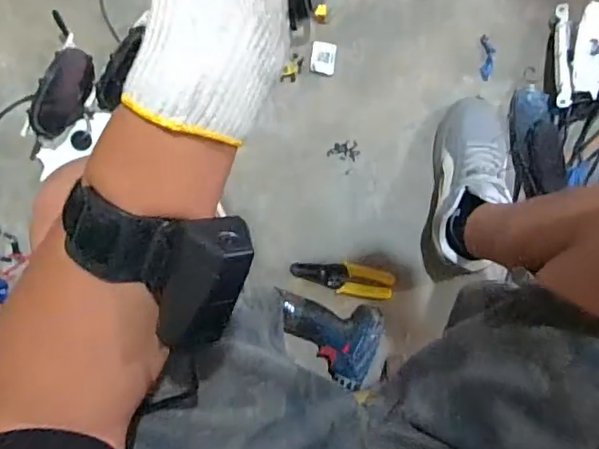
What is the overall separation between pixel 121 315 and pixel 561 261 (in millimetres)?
347

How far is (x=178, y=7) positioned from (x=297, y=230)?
0.624 m

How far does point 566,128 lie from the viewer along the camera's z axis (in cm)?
84.3

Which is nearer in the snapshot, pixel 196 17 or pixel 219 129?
pixel 196 17

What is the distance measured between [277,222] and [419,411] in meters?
0.398

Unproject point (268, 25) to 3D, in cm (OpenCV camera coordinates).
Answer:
(-1.3, -8.6, 24.0)

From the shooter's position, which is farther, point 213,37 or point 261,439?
point 261,439

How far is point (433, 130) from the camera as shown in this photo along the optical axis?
848mm

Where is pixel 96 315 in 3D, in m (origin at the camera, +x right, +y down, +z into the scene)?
(-0.105, 0.047, 0.290)

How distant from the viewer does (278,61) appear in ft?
0.863

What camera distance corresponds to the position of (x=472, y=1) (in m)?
0.844

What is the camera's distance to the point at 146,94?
0.243 meters

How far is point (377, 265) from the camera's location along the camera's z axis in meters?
0.865

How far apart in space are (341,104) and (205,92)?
2.020 feet

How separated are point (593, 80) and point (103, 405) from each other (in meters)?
0.826

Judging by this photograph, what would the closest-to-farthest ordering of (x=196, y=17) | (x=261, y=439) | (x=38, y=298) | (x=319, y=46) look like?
(x=196, y=17) → (x=38, y=298) → (x=261, y=439) → (x=319, y=46)

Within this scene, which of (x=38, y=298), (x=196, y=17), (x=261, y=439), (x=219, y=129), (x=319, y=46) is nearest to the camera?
(x=196, y=17)

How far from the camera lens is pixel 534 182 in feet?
2.775

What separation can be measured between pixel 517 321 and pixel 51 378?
358 millimetres

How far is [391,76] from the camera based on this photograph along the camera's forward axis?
0.834m

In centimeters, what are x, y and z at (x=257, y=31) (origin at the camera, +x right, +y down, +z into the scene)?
(-1.8, -8.2, 23.7)

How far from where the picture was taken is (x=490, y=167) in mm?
768

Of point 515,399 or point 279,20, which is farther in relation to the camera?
point 515,399
